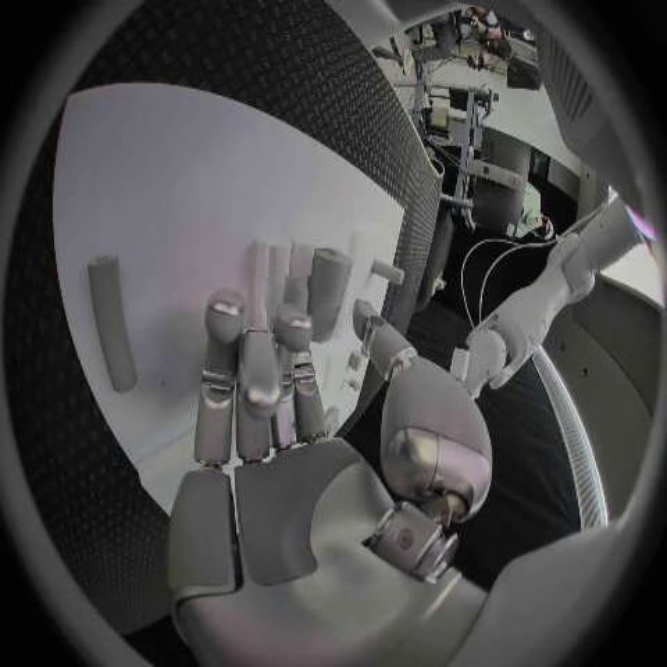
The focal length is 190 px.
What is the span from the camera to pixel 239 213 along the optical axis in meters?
0.094

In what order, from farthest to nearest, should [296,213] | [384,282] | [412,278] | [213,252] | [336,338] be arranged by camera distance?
[412,278] > [384,282] > [336,338] > [296,213] > [213,252]

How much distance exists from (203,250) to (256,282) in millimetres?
41

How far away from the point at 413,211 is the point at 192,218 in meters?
0.394

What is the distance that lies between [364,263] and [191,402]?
0.219 metres

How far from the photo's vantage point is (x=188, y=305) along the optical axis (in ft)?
0.287

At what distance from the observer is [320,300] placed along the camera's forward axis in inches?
5.66

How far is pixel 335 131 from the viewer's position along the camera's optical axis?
0.124m

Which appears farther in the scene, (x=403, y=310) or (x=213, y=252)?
(x=403, y=310)

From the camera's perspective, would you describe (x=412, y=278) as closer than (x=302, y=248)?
No

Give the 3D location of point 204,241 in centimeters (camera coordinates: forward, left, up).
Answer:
(8.4, 6.8, 4.0)

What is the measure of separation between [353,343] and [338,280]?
15.9 centimetres

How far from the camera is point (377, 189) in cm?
20.0

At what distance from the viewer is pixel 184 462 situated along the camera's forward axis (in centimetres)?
10.8

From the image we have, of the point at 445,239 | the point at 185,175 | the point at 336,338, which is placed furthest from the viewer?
the point at 445,239

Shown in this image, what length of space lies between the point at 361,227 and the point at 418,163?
24.1 cm

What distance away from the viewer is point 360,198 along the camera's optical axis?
18.0cm

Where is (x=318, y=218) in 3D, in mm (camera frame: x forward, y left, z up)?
(145, 8, 77)

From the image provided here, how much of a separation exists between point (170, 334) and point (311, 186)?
12.7cm

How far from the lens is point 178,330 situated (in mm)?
87

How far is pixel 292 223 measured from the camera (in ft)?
0.415

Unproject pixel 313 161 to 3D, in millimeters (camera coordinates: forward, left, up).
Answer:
(119, 12, 105)

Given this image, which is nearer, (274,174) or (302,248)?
(274,174)
